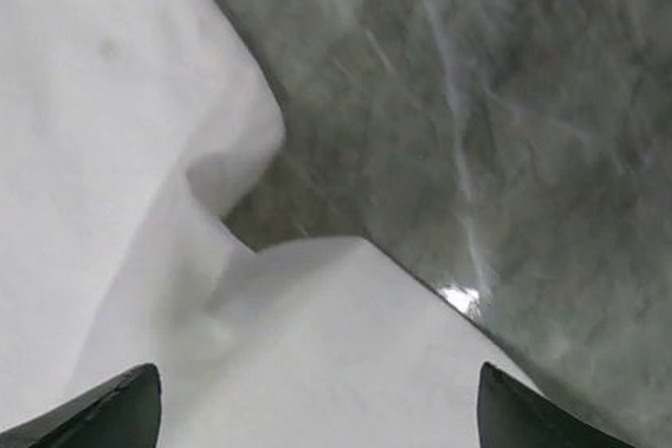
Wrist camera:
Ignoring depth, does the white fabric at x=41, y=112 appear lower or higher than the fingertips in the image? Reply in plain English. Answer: In the image, the white fabric at x=41, y=112 appears higher than the fingertips.
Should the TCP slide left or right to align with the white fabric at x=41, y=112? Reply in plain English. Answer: The lateral correction needed for the white fabric at x=41, y=112 is to the left.
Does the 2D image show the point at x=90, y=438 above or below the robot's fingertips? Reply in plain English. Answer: In the 2D image, the point at x=90, y=438 is below the robot's fingertips.
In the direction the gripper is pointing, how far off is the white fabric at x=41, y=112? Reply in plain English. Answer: Depth-wise, along the approach, the white fabric at x=41, y=112 lies in front of the fingers by 8.0 cm.
